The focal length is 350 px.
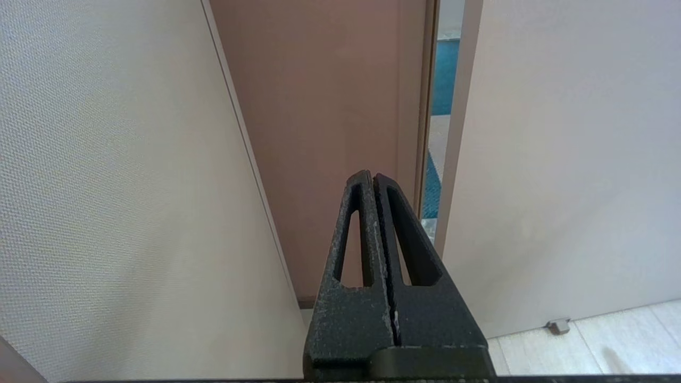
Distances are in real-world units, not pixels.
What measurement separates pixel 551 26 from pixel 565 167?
267 mm

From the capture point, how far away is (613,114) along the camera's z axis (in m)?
0.56

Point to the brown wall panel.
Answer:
[319,106]

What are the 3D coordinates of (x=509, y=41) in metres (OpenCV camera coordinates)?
(0.233, -0.219, 0.480)

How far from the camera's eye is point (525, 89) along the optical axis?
1.733 ft

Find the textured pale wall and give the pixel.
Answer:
[106, 186]

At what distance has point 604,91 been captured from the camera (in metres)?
0.54

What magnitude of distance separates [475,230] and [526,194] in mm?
121

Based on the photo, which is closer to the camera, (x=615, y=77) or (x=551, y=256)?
(x=615, y=77)

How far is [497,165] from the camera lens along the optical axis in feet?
2.02

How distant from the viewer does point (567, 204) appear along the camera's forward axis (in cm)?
68.5

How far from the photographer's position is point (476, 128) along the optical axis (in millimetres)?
566

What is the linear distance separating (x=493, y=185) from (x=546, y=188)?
10.6 cm

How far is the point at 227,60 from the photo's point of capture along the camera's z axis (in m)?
0.56

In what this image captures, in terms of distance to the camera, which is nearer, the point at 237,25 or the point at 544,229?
the point at 237,25

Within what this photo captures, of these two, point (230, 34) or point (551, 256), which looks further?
point (551, 256)

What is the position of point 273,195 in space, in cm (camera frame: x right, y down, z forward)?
(-15.3, -0.5, 75.3)

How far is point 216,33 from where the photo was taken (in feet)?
1.73

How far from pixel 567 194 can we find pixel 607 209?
0.377ft
